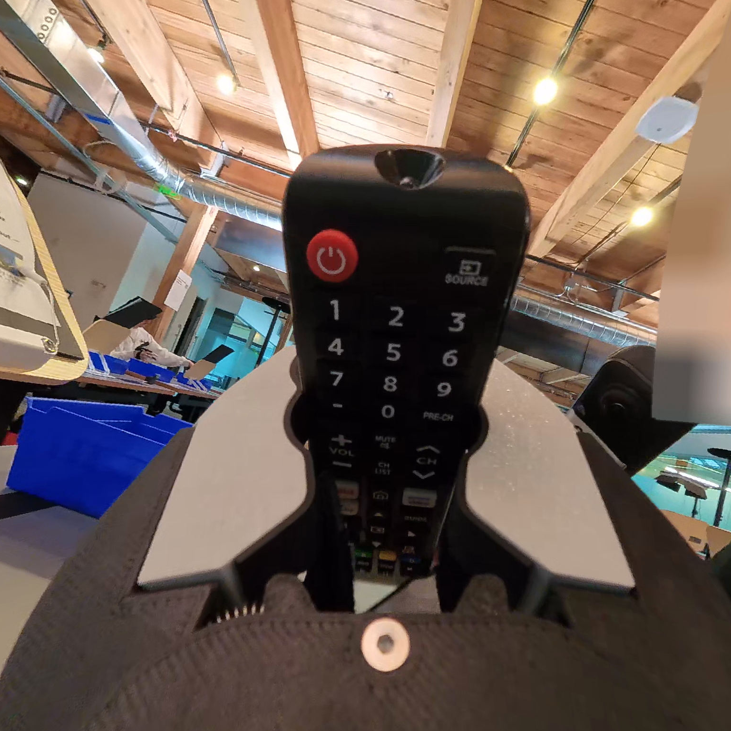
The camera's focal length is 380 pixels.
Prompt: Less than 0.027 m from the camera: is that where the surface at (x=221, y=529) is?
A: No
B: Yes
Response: A: No

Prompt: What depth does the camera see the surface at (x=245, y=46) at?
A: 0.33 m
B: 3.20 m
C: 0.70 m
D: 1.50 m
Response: B: 3.20 m

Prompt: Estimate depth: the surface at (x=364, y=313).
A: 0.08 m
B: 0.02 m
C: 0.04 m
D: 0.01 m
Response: A: 0.08 m

